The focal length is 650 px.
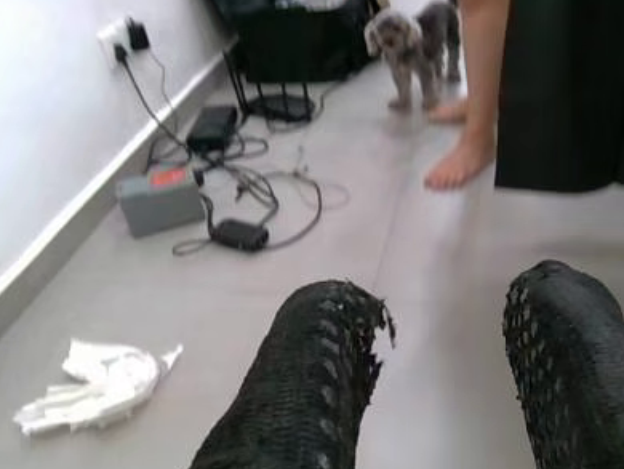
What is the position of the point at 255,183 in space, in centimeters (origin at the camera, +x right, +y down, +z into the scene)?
(-14.4, -13.0, 171.4)

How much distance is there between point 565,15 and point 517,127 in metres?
0.204

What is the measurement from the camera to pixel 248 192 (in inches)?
66.35

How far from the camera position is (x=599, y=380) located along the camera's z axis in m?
0.067

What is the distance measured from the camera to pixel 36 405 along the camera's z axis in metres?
1.212

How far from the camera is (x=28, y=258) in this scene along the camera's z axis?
1457 millimetres

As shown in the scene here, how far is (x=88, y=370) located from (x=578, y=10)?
1.056 metres

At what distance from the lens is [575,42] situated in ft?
3.183

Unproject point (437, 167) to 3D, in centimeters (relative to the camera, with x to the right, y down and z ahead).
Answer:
(31.2, -16.5, 159.5)

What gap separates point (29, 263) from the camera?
145.6 cm

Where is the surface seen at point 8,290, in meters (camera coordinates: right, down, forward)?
(-0.626, 0.119, 1.406)

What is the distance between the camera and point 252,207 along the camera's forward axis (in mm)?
1630

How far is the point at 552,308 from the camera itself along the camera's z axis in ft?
0.269

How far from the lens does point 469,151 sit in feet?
5.160
